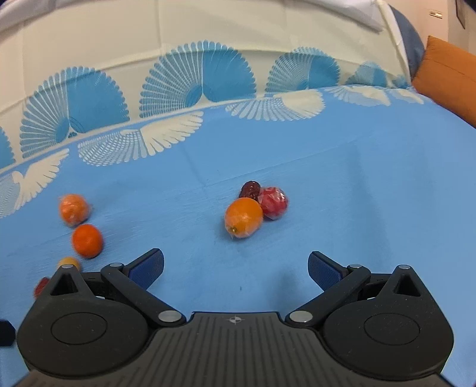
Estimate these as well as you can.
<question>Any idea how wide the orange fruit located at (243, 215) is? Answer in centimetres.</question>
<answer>4 cm</answer>
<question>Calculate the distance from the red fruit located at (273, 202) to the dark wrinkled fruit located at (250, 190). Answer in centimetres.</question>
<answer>3 cm</answer>
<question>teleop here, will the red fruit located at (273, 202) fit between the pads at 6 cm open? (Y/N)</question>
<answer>Y</answer>
